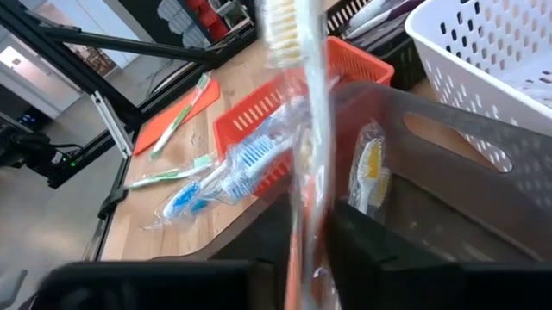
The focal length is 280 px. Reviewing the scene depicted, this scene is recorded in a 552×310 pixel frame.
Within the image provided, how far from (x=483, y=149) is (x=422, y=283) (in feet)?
0.533

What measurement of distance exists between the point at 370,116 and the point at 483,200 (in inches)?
3.01

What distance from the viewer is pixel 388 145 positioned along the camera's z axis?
18.1cm

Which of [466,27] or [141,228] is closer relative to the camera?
[466,27]

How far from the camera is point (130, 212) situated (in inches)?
15.45

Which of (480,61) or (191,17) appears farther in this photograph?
(191,17)

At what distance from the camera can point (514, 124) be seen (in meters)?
0.112

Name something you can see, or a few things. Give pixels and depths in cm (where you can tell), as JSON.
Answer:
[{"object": "yellow wrapped toothbrush", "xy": [370, 173], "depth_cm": 16.8}, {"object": "clear-wrapped toothbrush", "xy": [304, 129]}]

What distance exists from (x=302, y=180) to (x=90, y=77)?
59.9 cm

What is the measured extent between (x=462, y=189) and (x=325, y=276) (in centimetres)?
11.5

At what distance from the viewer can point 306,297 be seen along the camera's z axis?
0.095m

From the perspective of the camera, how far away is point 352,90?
171 millimetres

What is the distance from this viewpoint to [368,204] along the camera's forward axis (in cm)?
17.5

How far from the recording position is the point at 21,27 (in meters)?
0.466

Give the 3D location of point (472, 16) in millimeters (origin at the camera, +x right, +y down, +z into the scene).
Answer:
(127, -91, 180)

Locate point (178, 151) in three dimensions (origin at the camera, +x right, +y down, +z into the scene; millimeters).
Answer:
(-152, -9, 432)

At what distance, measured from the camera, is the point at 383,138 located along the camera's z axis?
0.581 feet

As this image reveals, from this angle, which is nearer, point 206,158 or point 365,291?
point 365,291
